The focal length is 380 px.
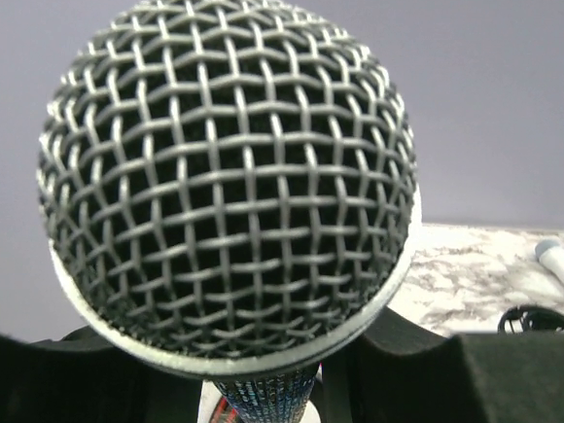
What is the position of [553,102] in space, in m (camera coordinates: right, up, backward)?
(0.481, 0.193, -0.669)

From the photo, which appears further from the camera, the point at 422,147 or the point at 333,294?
the point at 422,147

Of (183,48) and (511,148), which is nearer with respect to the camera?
(183,48)

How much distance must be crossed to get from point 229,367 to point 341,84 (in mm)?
48

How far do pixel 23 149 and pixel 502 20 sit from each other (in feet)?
2.336

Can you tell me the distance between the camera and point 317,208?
57 millimetres

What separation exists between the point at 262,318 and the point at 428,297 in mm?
697

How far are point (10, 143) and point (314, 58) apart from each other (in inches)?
19.11

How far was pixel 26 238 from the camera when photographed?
470 millimetres

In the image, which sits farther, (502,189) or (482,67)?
(502,189)

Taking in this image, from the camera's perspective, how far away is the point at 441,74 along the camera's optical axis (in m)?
0.662

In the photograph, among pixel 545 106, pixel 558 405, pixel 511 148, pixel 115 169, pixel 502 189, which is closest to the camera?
pixel 558 405

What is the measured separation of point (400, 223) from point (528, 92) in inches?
29.76

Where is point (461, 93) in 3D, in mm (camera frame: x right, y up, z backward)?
(321, 210, -678)

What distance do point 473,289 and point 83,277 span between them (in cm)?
75.6

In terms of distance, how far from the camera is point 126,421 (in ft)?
0.198

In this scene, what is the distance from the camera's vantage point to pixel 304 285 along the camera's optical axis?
5.8cm

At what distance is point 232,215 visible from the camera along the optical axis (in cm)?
5.5

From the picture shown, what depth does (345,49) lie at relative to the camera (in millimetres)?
62

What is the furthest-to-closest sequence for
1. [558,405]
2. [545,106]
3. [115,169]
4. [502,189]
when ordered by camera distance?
[502,189] → [545,106] → [115,169] → [558,405]

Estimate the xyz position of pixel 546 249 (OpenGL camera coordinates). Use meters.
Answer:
(0.508, -0.073, -0.722)

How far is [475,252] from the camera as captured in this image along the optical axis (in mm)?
775

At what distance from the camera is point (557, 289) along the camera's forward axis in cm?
69.2
